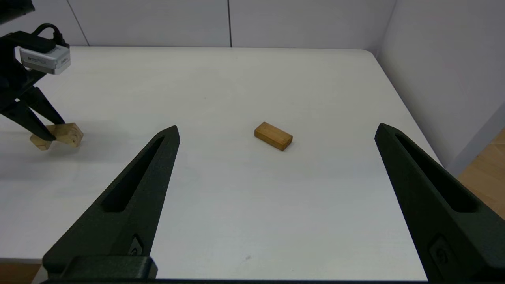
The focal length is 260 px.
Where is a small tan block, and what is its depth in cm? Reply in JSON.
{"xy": [269, 133], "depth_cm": 42.9}
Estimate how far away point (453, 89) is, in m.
0.433
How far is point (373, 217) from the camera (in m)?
0.336
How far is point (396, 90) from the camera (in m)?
0.610
